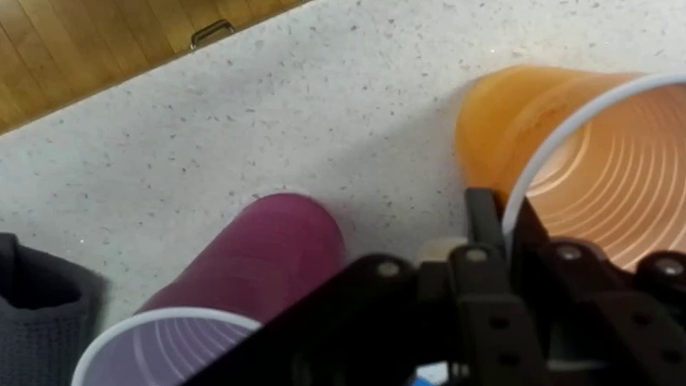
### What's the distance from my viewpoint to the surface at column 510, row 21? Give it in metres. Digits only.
0.251

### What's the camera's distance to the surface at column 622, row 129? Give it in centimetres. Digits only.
21.7

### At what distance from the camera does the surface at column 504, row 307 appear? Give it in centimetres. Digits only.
10.1

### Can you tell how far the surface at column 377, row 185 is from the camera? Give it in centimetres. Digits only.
29.1

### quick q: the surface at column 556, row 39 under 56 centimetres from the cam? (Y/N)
Y

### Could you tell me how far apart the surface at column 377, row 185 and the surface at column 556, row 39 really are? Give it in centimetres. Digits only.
10.4

